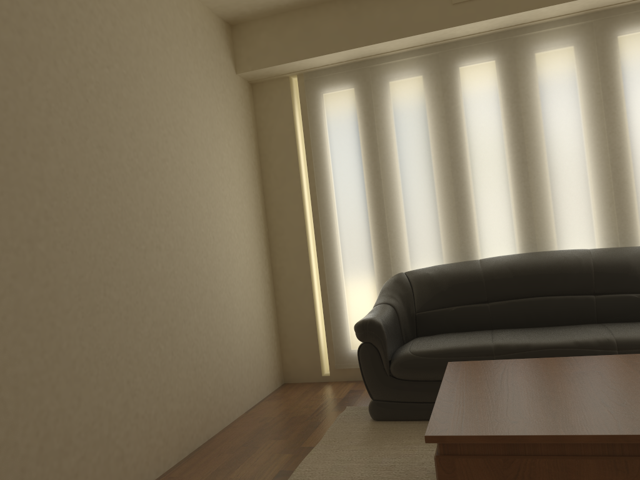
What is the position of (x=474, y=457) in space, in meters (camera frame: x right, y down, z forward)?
(0.49, 0.70, 1.77)

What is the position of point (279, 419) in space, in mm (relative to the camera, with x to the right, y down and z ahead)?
(-272, 1214, 3744)

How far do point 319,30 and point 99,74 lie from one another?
1984 mm

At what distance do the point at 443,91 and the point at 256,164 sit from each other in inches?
64.3

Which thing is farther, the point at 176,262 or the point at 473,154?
the point at 473,154

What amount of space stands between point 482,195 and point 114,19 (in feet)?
9.15

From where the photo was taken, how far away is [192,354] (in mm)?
3415

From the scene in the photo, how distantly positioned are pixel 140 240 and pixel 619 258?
119 inches

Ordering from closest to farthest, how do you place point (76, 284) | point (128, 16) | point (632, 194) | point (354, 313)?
point (76, 284) < point (128, 16) < point (632, 194) < point (354, 313)

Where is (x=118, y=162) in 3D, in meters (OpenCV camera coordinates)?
(-1.07, -0.41, 2.93)

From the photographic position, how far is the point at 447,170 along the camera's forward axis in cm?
430

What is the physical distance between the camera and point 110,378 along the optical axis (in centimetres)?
269

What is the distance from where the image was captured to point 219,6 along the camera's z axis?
415 cm

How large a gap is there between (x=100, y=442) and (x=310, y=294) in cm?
235

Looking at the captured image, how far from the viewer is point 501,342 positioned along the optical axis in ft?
10.7

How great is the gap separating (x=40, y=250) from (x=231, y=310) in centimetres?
177

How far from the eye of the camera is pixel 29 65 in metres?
2.41

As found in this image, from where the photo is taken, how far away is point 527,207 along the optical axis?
414 centimetres

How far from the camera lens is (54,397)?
2.34 m

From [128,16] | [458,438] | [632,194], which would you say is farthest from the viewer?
[632,194]

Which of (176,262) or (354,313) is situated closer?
(176,262)

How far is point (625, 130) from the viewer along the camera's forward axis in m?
3.94

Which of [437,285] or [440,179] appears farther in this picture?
[440,179]
